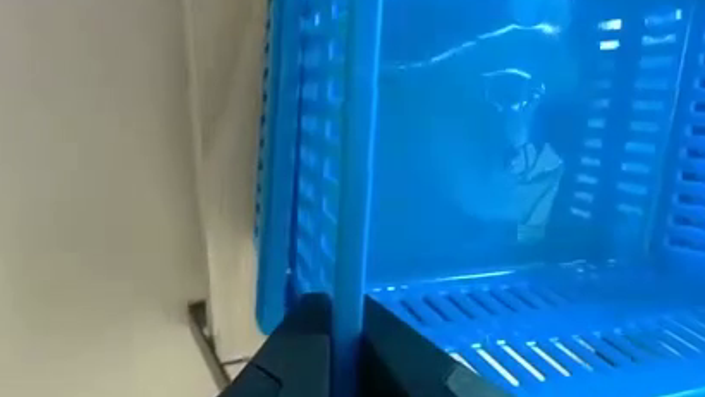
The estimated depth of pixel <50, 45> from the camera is 8.1 inches.
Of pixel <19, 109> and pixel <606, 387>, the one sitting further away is pixel <19, 109>.
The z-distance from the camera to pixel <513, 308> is 8.6 inches.
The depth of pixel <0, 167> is 8.0 inches.
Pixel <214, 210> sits 7.7 inches from the camera.
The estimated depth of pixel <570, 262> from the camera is 10.7 inches.
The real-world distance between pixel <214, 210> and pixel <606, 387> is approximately 5.3 inches.
